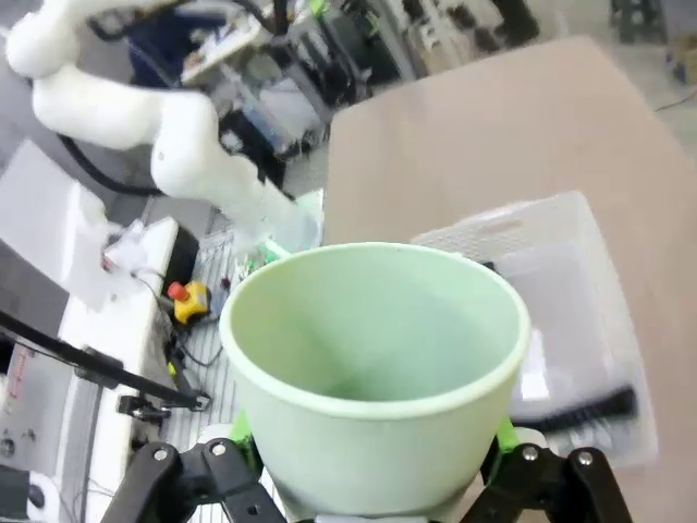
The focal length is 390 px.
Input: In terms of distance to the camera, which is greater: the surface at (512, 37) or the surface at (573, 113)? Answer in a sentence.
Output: The surface at (512, 37) is further away.
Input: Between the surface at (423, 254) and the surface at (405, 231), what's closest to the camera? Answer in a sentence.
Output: That would be the surface at (423, 254).
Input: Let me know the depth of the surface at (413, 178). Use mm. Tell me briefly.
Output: Roughly 621 mm.
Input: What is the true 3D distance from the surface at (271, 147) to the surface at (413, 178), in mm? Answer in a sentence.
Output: It's about 1927 mm.
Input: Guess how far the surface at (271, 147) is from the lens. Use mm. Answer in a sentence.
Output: It's about 2349 mm away.
